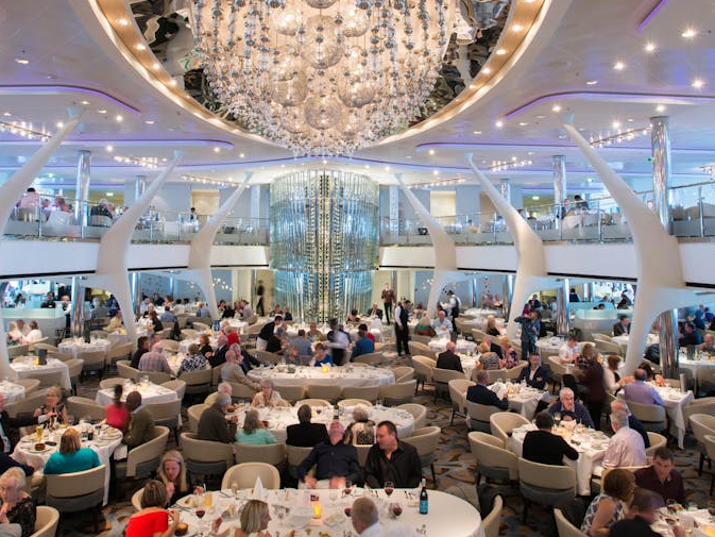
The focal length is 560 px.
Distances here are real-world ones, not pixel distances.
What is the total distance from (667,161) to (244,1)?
9370 mm

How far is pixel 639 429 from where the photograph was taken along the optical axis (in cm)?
633

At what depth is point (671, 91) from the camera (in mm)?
10859

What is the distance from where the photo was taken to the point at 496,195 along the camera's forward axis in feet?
49.6

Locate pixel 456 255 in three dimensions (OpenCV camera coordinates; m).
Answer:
(3.37, -0.43, 19.33)

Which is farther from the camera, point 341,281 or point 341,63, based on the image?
point 341,281

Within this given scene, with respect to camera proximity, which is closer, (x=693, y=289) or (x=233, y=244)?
(x=693, y=289)

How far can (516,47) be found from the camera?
29.3 ft

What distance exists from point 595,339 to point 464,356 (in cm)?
454

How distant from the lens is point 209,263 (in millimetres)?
19928

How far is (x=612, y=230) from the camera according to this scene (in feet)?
38.4

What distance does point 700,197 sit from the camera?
29.9ft

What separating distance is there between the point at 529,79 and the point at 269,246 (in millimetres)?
15883

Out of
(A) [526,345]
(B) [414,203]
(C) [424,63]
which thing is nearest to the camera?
(C) [424,63]

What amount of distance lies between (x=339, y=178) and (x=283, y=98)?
14.7m

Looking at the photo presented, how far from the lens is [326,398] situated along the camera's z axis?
29.8 feet

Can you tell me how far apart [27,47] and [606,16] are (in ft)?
27.7

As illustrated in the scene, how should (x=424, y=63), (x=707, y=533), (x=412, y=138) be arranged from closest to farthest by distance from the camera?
(x=707, y=533) → (x=424, y=63) → (x=412, y=138)

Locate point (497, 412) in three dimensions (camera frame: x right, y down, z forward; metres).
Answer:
(1.90, 1.95, 7.66)

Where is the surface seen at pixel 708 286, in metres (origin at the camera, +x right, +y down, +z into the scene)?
(5.33, 0.28, 8.68)

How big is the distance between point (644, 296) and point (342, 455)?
687 cm

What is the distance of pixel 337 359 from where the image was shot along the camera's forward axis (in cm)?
1277
